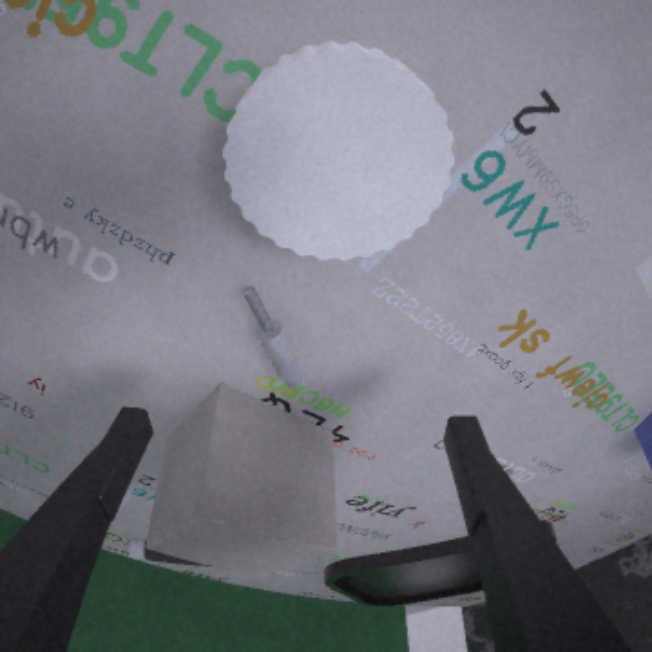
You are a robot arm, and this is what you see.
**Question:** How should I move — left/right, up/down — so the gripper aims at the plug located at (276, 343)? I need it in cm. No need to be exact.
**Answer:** 1 centimeter left and 1 centimeter up

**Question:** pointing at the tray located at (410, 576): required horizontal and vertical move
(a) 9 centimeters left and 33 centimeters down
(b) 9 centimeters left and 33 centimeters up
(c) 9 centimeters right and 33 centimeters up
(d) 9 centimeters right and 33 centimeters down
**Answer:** (d) 9 centimeters right and 33 centimeters down

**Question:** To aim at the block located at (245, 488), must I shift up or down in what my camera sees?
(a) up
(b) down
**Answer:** (b) down

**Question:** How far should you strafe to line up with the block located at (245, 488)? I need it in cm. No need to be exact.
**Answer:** 2 centimeters left

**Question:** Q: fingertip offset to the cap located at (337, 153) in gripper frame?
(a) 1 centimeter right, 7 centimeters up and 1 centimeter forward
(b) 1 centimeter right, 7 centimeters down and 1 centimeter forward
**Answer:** (a) 1 centimeter right, 7 centimeters up and 1 centimeter forward

